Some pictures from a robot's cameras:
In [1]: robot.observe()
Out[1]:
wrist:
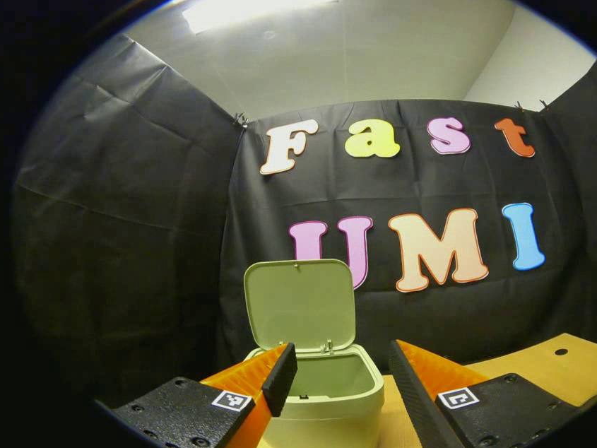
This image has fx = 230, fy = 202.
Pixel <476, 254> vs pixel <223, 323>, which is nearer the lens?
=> pixel <476, 254>
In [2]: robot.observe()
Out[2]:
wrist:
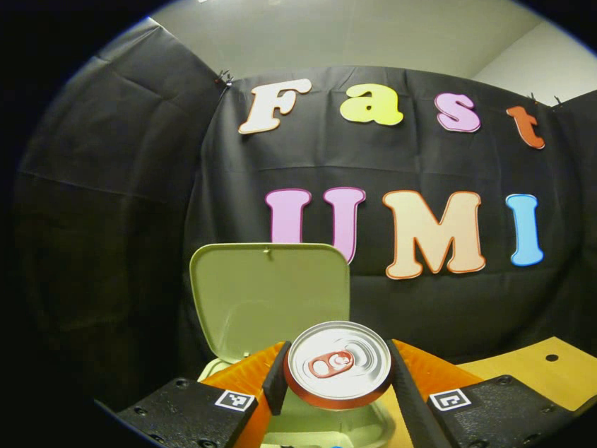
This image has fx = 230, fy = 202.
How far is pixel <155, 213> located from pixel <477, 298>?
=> ~111.7 cm
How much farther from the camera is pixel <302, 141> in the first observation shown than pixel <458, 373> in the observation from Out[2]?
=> 91.8 cm
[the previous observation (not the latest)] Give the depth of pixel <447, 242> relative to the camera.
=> ~64.3 cm
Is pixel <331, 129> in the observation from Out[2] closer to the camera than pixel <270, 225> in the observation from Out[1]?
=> yes
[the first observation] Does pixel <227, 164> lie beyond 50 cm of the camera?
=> yes
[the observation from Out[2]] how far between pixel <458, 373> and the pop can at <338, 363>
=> ~6.2 cm
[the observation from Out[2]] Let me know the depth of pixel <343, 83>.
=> ~72.8 cm
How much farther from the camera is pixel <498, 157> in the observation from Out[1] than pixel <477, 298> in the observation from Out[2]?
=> 10.6 cm
